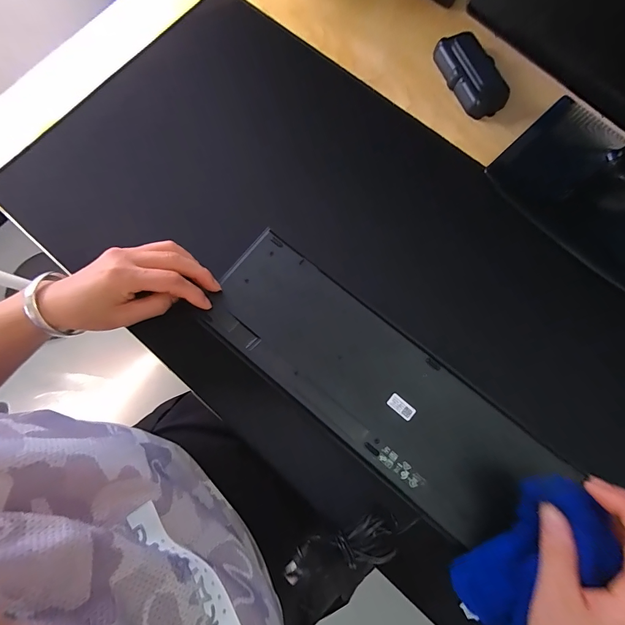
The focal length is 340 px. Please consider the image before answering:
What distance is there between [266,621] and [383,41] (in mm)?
624

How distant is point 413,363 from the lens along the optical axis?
32.9cm

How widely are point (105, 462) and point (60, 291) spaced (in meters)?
0.158

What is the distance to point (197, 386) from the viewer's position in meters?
0.360

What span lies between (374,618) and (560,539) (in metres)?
0.402

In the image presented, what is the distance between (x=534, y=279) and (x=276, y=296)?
332mm

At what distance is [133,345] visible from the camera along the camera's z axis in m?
1.102

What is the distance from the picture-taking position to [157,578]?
214mm

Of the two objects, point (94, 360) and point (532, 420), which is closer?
point (532, 420)

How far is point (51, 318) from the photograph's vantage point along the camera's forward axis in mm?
305

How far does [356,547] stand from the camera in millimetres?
287

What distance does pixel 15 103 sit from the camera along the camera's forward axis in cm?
43.7

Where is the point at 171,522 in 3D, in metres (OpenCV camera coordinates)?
(-0.106, 0.158, 0.257)

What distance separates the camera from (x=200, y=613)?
222mm

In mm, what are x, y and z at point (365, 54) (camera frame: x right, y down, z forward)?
(69, -335, 441)

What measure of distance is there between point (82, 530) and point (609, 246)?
0.559 m

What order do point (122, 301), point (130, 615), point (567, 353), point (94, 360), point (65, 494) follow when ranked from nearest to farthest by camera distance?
point (130, 615)
point (65, 494)
point (122, 301)
point (567, 353)
point (94, 360)

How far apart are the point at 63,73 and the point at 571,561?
716mm

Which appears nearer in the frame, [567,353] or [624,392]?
[624,392]

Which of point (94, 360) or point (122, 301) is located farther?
point (94, 360)

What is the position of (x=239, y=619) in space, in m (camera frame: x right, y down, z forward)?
(-0.051, 0.212, 0.235)

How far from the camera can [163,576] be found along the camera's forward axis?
21.6 centimetres

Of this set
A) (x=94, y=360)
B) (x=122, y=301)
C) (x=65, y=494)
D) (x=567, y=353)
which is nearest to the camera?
(x=65, y=494)
